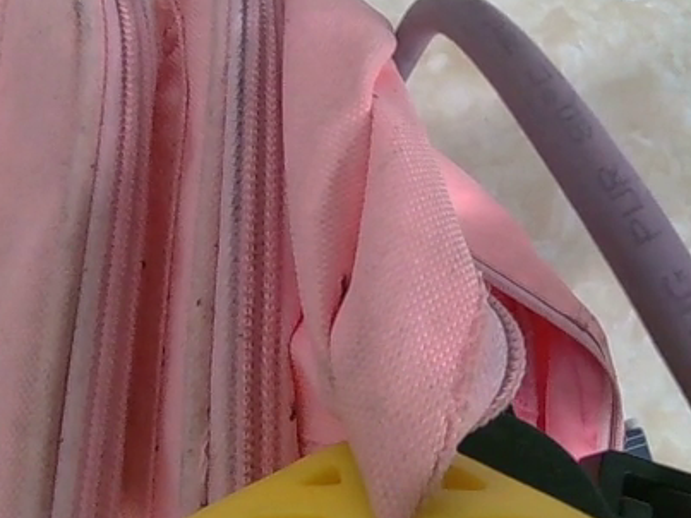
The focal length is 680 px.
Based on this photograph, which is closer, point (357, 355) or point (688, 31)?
point (357, 355)

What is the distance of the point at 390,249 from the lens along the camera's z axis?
0.267 ft

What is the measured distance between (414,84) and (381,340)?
0.396 m

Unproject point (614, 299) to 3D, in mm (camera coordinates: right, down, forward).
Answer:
(179, 27, 439)

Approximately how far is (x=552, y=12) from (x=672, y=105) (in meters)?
0.114

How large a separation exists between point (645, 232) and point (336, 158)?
4.0 centimetres

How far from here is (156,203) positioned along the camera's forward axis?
0.124 metres

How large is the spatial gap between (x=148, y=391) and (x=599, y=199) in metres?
0.082

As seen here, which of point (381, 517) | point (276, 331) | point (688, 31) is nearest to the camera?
point (381, 517)

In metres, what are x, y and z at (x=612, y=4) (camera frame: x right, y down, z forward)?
(0.206, -0.196, 0.499)

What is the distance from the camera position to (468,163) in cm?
44.4

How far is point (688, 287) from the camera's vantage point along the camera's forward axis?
0.069 meters

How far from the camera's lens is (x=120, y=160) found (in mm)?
120

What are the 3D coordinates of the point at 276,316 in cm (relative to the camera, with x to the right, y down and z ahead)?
(-1.1, 0.9, 11.0)

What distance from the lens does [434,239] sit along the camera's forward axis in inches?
3.17

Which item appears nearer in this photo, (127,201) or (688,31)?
(127,201)

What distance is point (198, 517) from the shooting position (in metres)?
0.073

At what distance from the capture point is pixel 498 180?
17.53 inches

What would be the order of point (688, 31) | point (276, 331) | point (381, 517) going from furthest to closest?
1. point (688, 31)
2. point (276, 331)
3. point (381, 517)

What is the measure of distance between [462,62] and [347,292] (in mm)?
409

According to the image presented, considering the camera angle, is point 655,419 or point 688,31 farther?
point 688,31

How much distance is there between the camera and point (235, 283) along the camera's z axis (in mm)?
108
